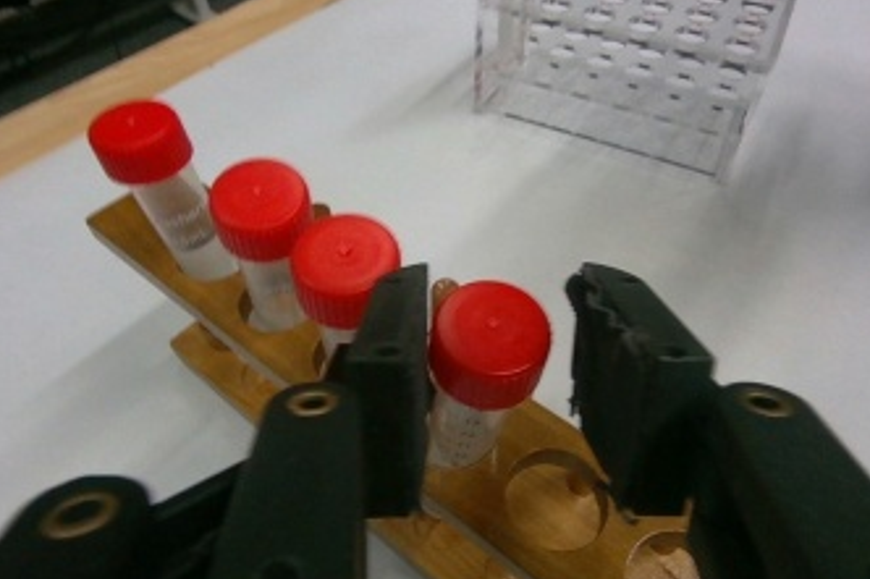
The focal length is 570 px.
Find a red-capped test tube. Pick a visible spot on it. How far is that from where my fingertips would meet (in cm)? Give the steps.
Where the fingertips would meet: pixel (499, 332), depth ≈ 11.4 cm
Red-capped test tube: pixel (140, 142), depth ≈ 13.0 cm
Forward = object depth - fingertip depth = 13.0 - 11.4 = 1.6 cm
Right of the fingertips ≈ -8.1 cm
Down from the fingertips ≈ -4.2 cm
Distance = sqrt(forward^2 + right^2 + down^2) = sqrt(1.6^2 + (-8.1)^2 + (-4.2)^2) = 9.3 cm
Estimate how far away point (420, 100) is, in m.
0.372
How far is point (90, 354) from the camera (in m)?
0.250
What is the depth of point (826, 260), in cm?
28.1
